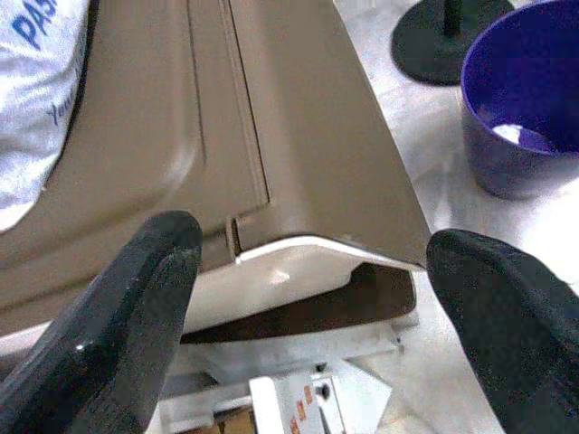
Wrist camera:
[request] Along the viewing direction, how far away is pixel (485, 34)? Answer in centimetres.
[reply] 55
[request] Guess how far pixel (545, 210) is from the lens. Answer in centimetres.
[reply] 74
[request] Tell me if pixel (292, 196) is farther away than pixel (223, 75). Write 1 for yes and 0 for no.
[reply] 0
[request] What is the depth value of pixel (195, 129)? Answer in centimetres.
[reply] 18
